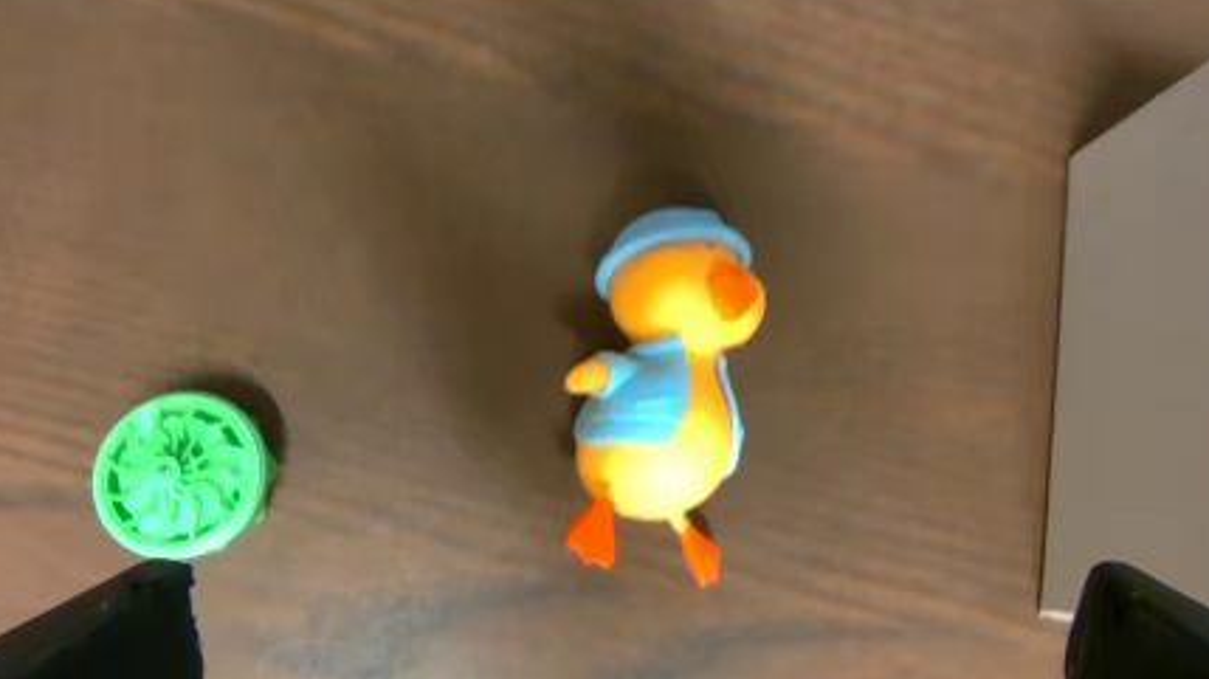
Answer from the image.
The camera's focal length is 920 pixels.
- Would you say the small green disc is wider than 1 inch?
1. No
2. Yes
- 2. Yes
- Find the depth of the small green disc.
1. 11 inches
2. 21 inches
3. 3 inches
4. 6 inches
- 1. 11 inches
